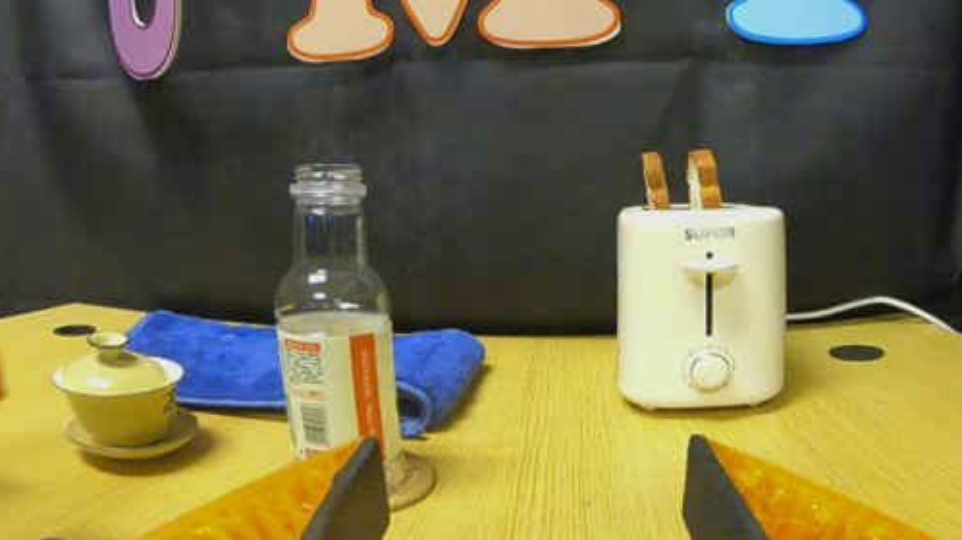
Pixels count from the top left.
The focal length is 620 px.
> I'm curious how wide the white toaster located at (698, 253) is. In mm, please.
117 millimetres
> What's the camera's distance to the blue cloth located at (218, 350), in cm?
44.5 centimetres
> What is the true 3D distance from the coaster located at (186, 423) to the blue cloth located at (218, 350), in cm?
14.6 centimetres
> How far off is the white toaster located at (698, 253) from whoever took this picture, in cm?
39.6 centimetres
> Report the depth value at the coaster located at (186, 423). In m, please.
0.309 metres
